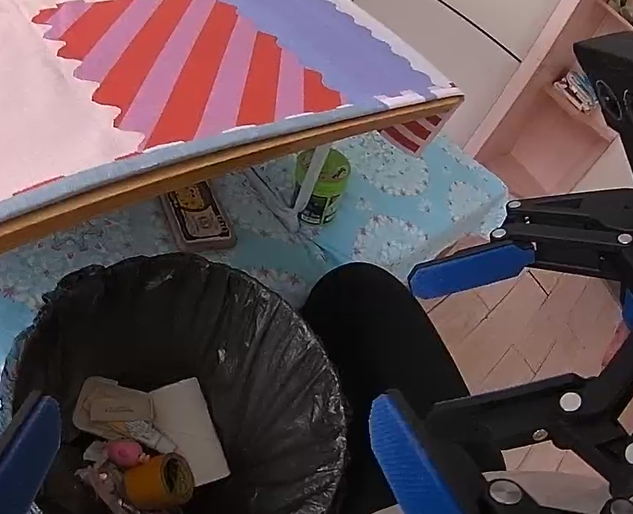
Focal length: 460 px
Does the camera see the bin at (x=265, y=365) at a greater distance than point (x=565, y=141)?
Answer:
no
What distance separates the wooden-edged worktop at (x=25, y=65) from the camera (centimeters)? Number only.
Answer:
22.4
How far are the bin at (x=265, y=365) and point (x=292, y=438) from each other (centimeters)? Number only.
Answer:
6.4
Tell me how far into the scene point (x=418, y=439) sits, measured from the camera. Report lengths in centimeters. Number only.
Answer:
9.3
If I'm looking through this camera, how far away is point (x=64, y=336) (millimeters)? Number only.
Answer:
270
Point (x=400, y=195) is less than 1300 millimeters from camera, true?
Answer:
yes
